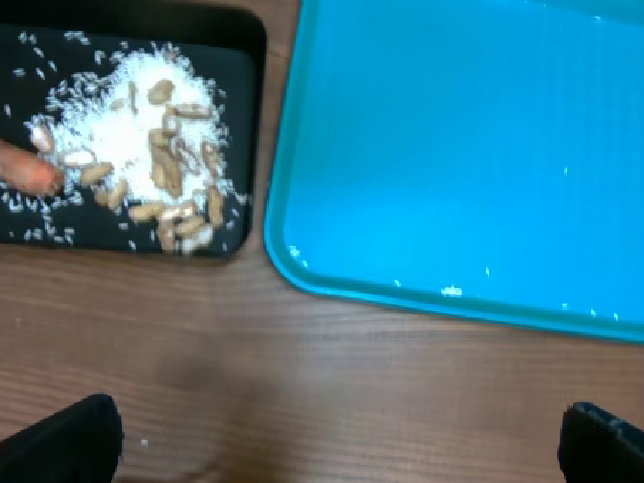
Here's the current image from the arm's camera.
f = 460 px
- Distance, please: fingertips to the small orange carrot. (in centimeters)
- The small orange carrot is located 30.7 cm from the end effector's fingertips.
